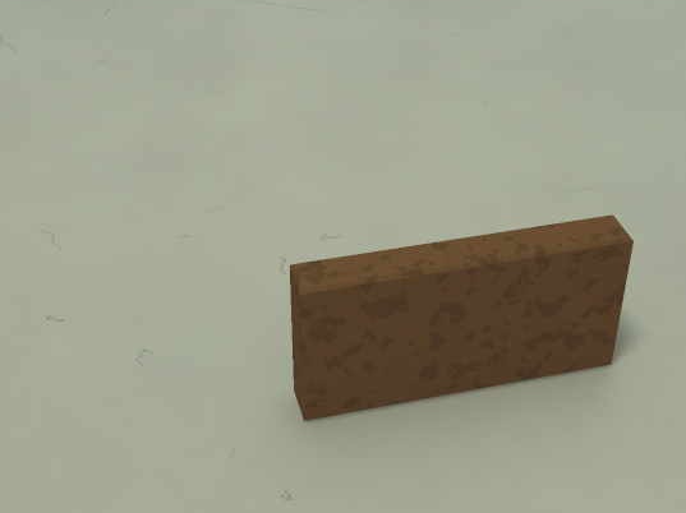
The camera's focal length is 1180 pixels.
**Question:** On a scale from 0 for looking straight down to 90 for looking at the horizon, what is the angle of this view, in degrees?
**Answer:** Approx. 53°.

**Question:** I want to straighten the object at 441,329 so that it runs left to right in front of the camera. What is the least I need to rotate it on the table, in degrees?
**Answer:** Approx. 15°.

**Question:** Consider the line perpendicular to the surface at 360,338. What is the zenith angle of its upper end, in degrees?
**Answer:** Approx. 90°.

